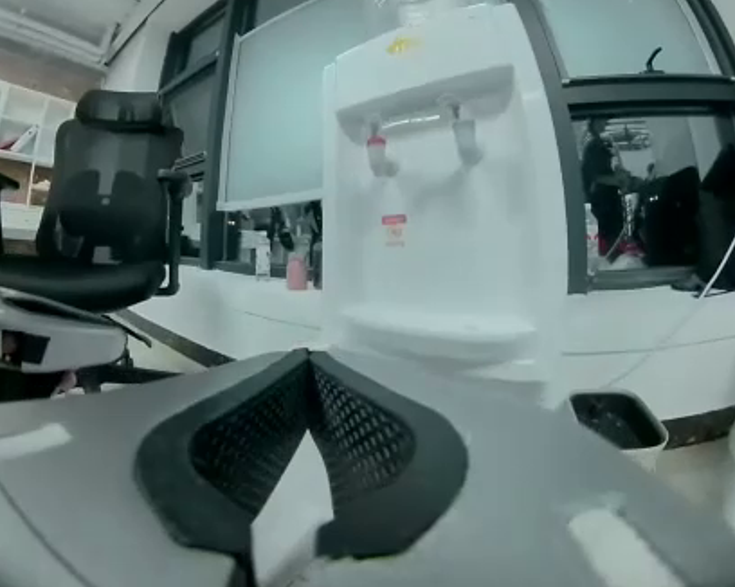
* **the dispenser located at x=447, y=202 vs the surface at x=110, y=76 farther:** The surface at x=110, y=76.
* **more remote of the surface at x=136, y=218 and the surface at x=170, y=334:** The surface at x=170, y=334.
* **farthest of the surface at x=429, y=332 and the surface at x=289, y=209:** The surface at x=289, y=209.
